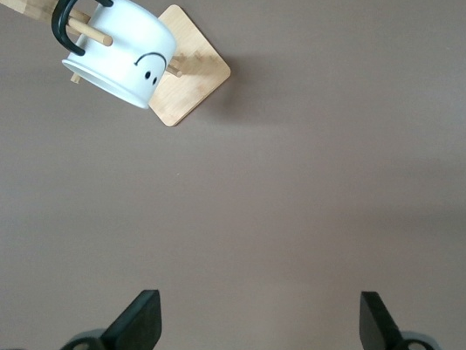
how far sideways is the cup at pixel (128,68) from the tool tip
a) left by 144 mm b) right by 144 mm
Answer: a
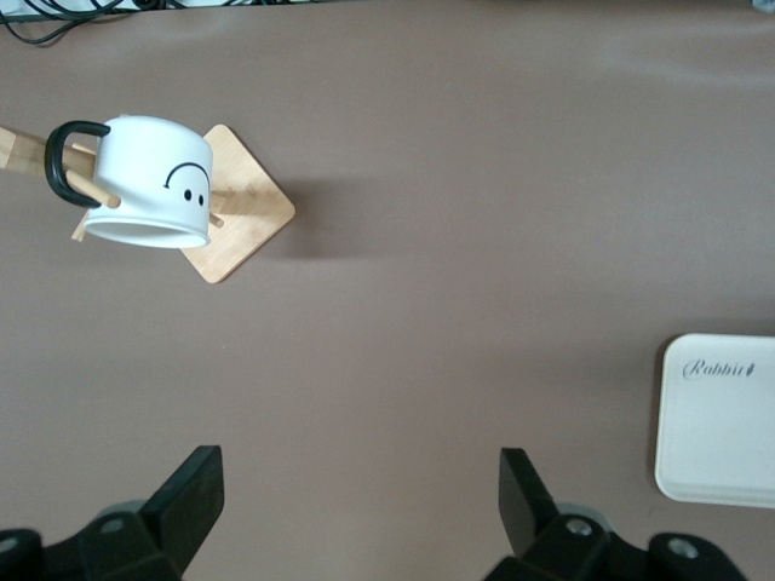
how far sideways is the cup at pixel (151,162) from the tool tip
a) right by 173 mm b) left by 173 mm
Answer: b
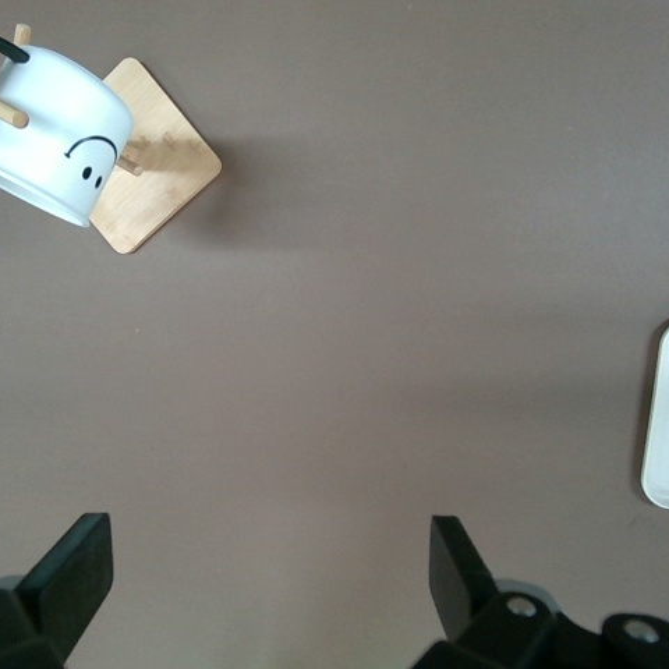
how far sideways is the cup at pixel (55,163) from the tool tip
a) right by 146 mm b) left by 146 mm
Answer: b
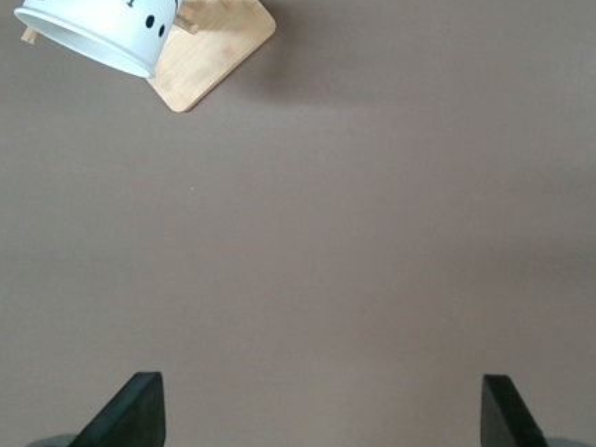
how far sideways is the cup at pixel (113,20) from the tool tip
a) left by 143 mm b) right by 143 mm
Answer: a
